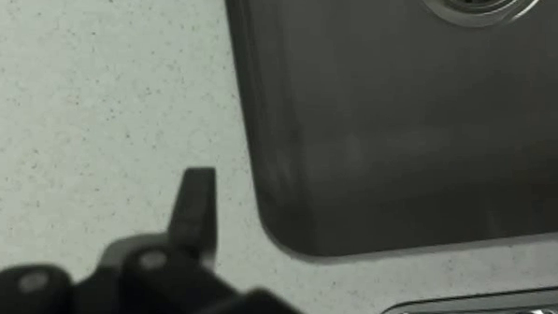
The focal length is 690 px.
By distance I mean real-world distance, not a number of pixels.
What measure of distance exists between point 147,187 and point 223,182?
49 millimetres

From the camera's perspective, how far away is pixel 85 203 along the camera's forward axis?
0.443 metres

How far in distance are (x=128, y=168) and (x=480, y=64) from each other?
30.5 centimetres

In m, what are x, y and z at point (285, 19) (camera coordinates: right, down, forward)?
(0.005, -0.109, 0.536)

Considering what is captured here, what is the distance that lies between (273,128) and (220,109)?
0.461ft

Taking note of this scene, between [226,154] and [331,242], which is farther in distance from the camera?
[331,242]

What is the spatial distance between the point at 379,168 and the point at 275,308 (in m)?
0.493

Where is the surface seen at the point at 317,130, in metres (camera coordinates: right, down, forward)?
(0.032, -0.023, 0.572)

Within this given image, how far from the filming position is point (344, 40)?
0.551m

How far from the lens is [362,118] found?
57.5cm

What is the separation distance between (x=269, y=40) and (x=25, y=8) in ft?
0.651

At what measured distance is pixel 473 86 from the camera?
1.871 ft

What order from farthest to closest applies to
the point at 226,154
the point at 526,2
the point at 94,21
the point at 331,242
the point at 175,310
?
the point at 526,2, the point at 331,242, the point at 226,154, the point at 94,21, the point at 175,310

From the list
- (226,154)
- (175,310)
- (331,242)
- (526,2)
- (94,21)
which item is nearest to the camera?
(175,310)

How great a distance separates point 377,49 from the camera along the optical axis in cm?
55.7

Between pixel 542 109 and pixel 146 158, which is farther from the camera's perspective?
pixel 542 109

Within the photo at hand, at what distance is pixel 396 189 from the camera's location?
58.3 centimetres

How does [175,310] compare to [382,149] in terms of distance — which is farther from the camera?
[382,149]

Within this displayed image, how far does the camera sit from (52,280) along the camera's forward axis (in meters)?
0.110

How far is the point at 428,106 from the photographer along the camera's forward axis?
0.574 m

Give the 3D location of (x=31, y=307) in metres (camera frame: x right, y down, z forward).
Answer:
(-0.037, 0.022, 0.104)

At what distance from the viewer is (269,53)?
534 millimetres
